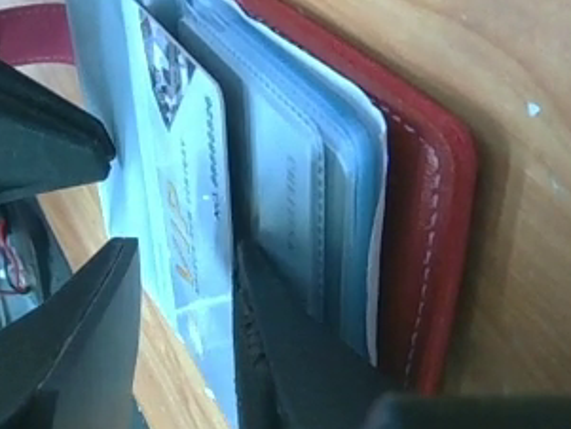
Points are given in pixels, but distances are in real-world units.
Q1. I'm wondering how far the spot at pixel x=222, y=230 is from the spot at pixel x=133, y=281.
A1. Just about 2.0 centimeters.

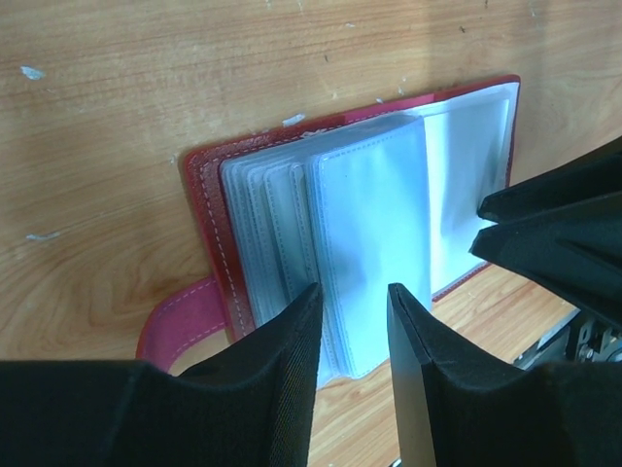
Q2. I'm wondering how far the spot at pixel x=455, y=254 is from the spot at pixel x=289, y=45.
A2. Just about 13.1 centimeters.

